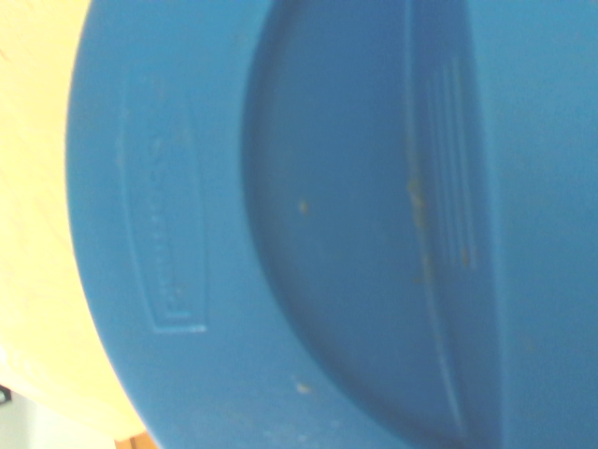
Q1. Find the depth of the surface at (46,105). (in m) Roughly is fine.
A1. 0.32

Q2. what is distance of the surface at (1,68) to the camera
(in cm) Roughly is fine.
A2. 29

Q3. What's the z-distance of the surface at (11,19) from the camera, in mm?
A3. 272

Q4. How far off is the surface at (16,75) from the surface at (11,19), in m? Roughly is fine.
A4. 0.04

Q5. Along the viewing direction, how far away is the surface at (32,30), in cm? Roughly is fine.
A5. 28

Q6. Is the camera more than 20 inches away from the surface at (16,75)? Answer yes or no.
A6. no

